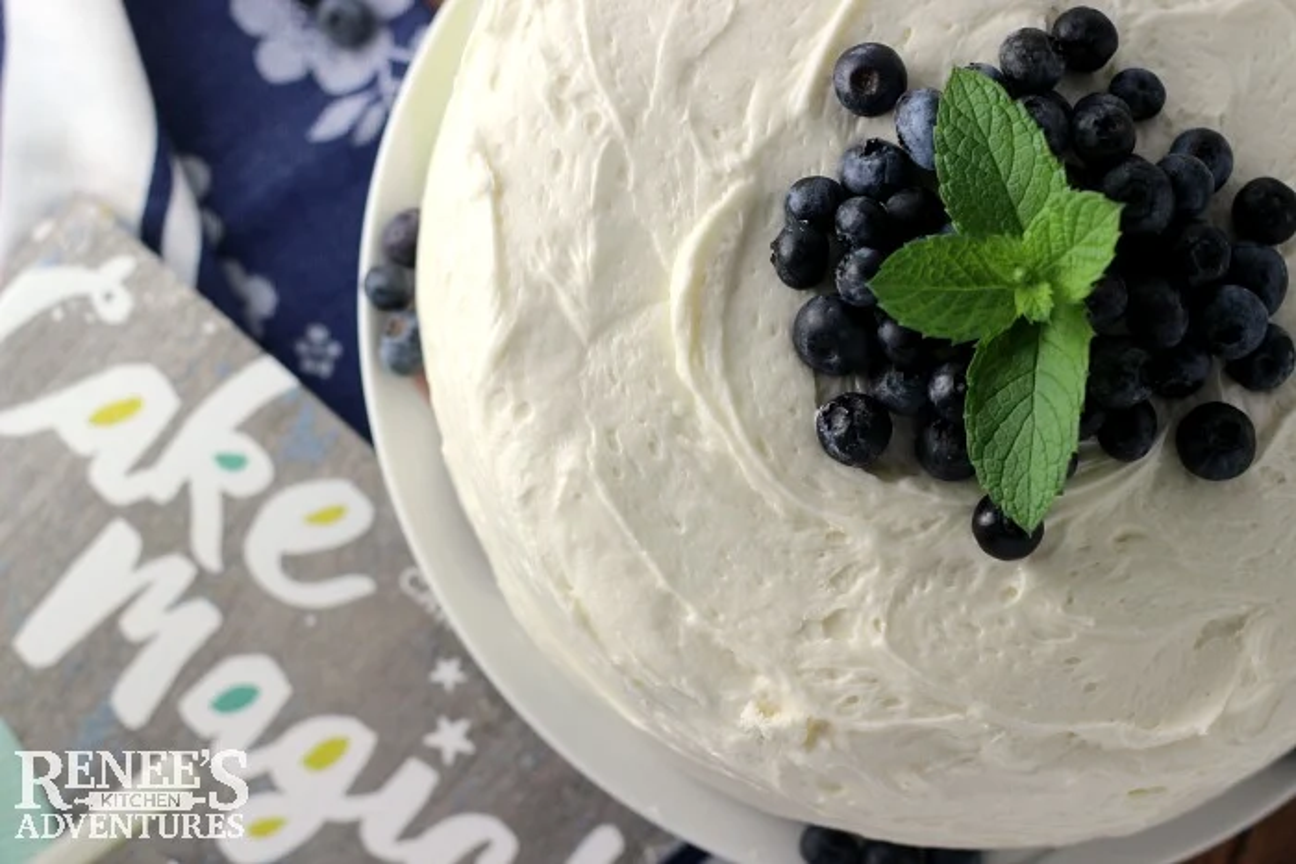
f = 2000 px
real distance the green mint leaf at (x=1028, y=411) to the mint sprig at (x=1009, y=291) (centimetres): 2.0
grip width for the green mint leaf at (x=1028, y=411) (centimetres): 1.8
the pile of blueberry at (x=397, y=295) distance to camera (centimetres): 45.4
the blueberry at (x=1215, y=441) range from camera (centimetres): 34.4
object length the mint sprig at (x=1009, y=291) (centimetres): 7.5
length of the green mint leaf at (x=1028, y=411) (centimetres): 3.6
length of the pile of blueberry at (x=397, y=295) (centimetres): 3.7
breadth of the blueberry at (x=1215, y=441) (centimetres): 1.4
